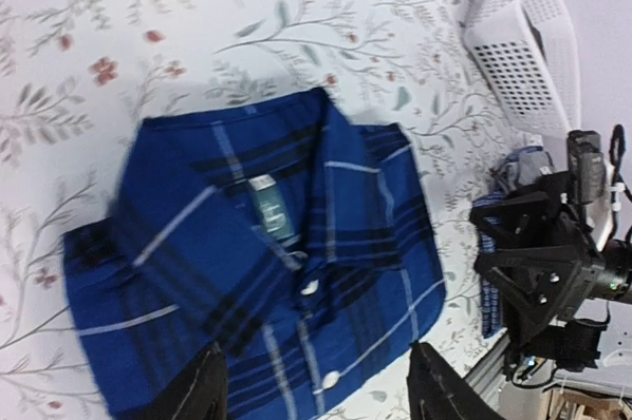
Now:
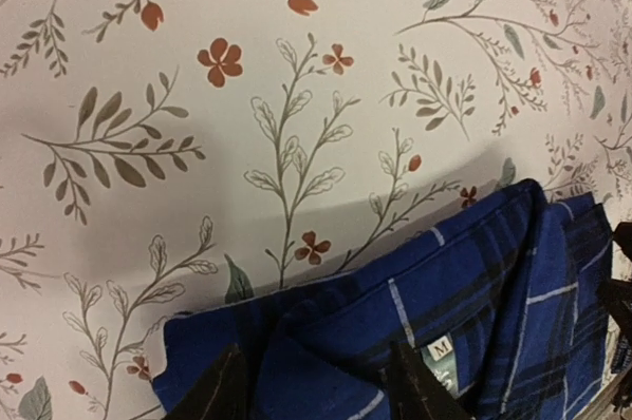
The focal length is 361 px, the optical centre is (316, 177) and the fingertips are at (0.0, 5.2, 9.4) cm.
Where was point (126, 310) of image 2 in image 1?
[37, 230]
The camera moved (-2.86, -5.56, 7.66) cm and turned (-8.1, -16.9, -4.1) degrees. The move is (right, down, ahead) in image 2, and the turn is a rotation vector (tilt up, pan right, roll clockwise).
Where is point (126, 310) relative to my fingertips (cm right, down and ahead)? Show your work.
Same point in image 1: (37, 230)
Lens distortion: too large to triangulate
Depth by eye ≈ 11.7 cm
Right of the camera ≈ -7.2 cm
Down from the camera ≈ 5.0 cm
From the fingertips = (right, down, depth) − fingertips = (-7.2, 5.0, 11.7) − (0.0, 5.2, 9.4) = (-7.2, -0.2, 2.3) cm
Would closing now pinch that exact spot? no
